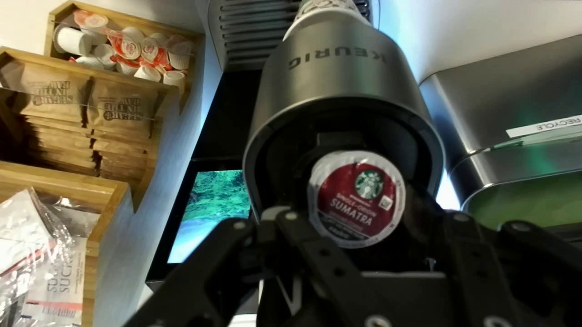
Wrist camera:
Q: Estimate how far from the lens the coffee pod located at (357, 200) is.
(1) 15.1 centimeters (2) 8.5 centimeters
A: 1
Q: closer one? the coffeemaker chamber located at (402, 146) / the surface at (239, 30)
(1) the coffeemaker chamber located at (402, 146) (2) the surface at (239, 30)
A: 1
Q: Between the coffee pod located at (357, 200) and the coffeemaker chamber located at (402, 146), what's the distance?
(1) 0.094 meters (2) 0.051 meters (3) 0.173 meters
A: 2
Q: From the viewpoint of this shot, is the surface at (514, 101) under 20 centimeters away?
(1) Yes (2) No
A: 2
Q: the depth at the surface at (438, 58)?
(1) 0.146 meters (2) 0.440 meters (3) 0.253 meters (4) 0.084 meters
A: 2
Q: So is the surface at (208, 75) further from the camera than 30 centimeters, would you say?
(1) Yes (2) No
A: 1
